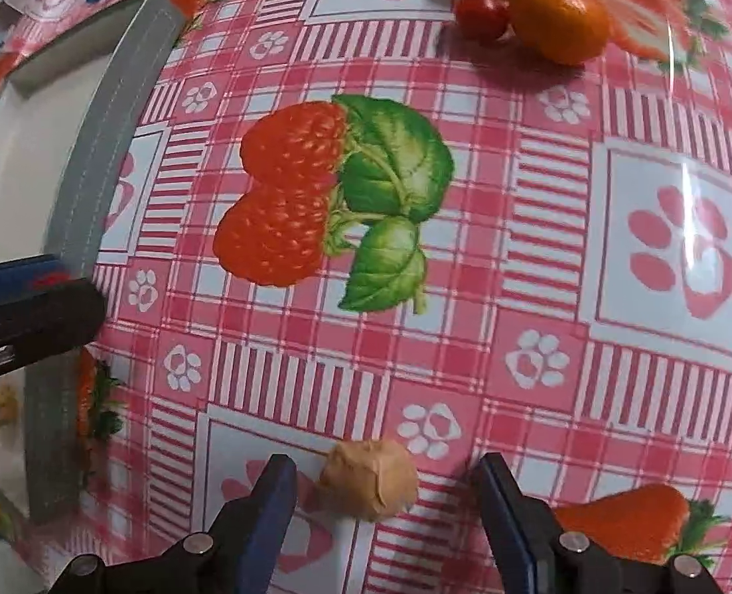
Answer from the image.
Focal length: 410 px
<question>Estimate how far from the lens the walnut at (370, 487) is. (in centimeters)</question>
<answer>Around 11.6 cm</answer>
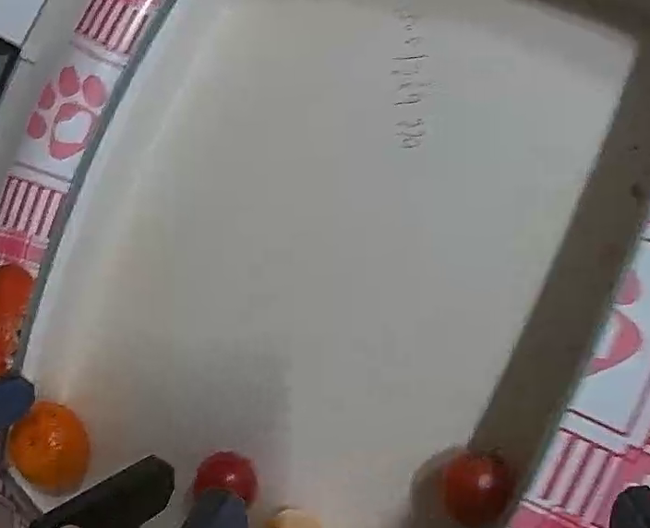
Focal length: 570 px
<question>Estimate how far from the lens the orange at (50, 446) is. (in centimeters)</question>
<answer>Around 22.5 cm</answer>
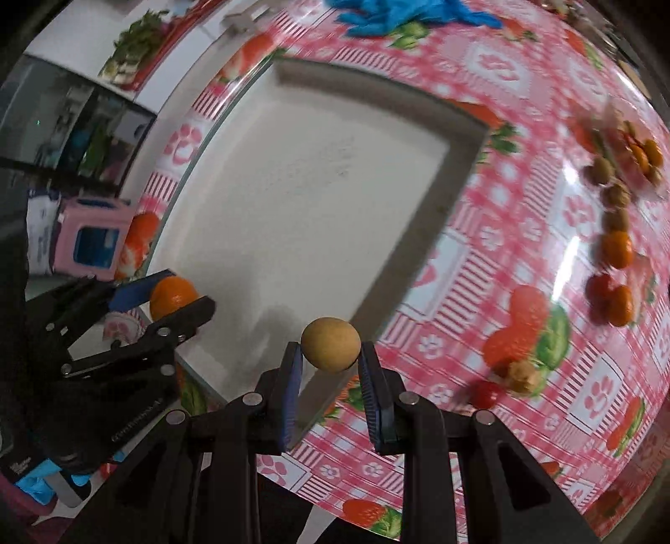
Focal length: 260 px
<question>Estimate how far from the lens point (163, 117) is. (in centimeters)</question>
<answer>Around 95.8 cm</answer>
